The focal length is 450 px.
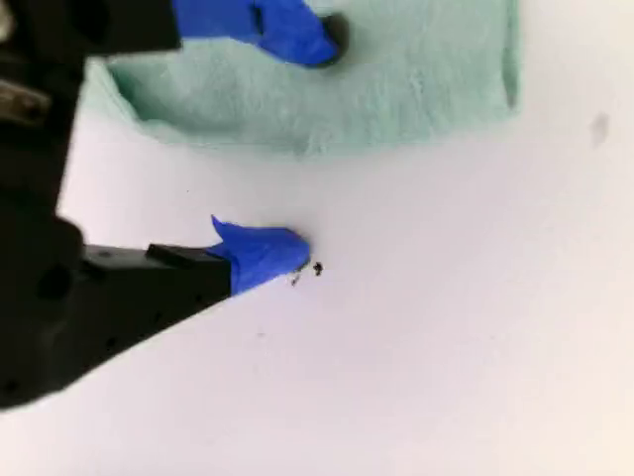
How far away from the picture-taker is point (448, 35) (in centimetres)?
16.9

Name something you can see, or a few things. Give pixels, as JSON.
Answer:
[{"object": "cloth", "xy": [417, 79]}]

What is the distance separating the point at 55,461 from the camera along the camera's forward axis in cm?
22.7
